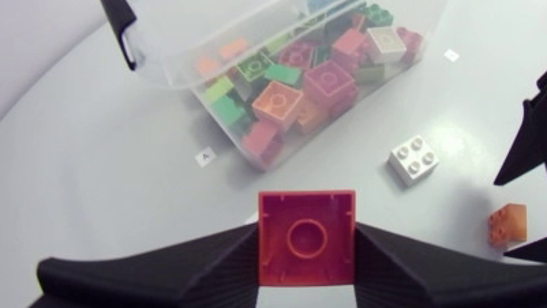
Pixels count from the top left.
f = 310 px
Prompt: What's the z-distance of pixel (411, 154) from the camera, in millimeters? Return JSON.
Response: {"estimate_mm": 239}

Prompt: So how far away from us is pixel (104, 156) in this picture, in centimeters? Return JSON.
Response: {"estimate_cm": 32.1}

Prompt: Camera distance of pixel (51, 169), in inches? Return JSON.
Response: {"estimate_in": 13.0}

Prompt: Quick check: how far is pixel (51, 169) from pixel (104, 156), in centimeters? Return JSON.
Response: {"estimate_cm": 10.0}

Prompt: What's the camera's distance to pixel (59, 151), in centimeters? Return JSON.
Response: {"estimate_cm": 34.0}

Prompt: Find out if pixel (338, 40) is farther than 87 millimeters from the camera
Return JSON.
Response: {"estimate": true}

